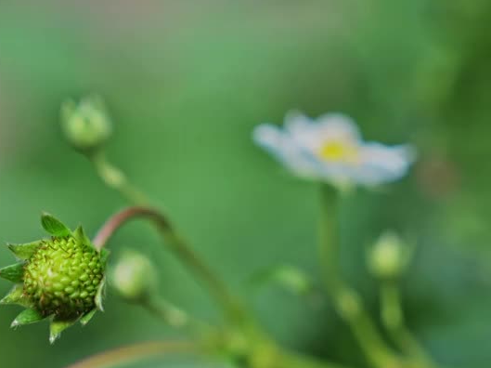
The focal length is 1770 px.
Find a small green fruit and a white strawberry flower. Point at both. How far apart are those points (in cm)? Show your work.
Small green fruit: at (56, 278), depth ≈ 21.3 cm
White strawberry flower: at (332, 151), depth ≈ 27.1 cm
Offset across the image ≈ 3.9 cm
Depth offset = 27.1 − 21.3 = 5.8 cm
Straight-line distance = √(offset across the image² + depth offset²) = √(3.9² + 5.8²) = 7.0 cm
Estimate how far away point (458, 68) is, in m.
0.337
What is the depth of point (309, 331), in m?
0.400
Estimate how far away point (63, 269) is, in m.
0.213
